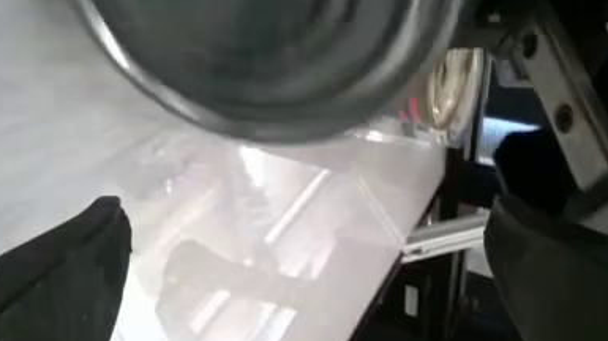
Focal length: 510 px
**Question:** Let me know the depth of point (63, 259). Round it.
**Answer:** Point (63, 259) sits about 8 cm away.

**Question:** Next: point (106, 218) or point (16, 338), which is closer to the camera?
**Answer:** Point (16, 338) is nearer.

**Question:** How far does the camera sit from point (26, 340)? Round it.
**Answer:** Point (26, 340) sits about 7 cm away.

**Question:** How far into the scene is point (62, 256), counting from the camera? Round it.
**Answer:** Depth: 8 cm.

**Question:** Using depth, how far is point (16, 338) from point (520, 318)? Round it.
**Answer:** I get 8 cm.

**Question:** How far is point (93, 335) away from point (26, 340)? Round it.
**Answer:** 2 cm

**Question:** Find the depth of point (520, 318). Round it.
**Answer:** Maybe 10 cm.

